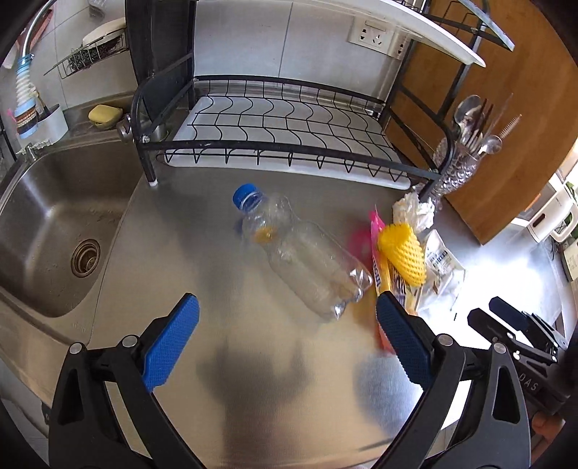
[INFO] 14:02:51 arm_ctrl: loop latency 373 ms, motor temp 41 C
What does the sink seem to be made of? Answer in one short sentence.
The sink seems to be made of stainless steel.
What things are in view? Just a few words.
Sink, bottle, wrappers, black rack, utensils, sponge, wall socket, gripper
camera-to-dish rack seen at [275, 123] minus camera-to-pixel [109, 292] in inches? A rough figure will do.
6 inches
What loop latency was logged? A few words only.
373 ms
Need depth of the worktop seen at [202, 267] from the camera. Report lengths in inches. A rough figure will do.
8 inches
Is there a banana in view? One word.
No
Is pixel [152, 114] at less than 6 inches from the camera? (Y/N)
N
